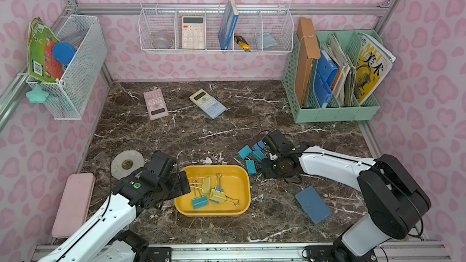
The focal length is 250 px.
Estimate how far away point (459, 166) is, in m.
0.727
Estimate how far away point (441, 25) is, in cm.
77.5
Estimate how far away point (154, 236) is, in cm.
79.9
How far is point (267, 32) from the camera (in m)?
1.037
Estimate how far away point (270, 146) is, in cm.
76.1
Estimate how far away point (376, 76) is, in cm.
98.1
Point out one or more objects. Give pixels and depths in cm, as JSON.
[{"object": "yellow-green binder clip", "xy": [206, 185], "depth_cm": 88.4}, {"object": "white wire side basket", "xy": [68, 98], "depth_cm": 74.4}, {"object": "yellow blue calculator", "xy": [201, 97], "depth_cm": 114.7}, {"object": "yellow magazine", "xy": [374, 63], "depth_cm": 99.1}, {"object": "brown clipboard in organizer", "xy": [308, 48], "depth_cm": 85.6}, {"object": "yellow black toy", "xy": [243, 43], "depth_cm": 95.1}]
